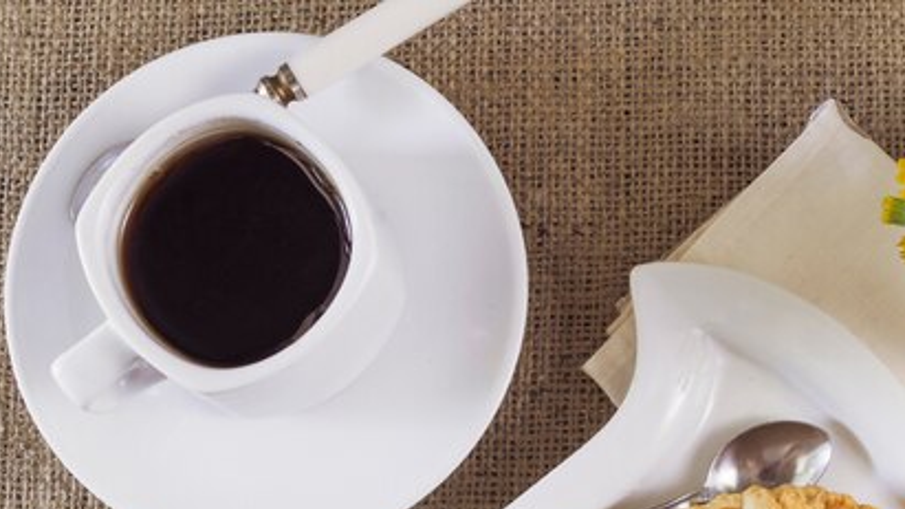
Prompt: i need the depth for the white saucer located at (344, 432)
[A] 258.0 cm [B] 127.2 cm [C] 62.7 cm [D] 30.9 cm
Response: C

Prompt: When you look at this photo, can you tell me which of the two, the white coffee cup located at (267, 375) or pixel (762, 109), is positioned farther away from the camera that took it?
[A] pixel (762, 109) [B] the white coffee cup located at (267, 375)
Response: A

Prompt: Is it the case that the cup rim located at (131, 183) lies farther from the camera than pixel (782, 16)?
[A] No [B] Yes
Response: A

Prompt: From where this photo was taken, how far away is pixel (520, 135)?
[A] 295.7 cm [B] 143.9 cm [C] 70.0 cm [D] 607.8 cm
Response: C

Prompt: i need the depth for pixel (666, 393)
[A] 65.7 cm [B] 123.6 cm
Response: A

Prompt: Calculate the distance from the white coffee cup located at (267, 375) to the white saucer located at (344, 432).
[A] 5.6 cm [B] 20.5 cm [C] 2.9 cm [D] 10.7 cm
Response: A

